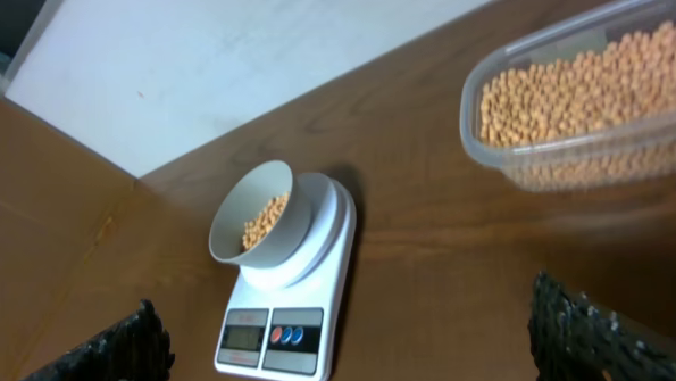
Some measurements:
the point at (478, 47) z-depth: 439 mm.
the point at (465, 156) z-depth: 357 mm.
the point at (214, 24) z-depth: 592 mm.
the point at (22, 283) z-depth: 829 mm.
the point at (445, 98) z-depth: 423 mm.
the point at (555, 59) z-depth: 279 mm.
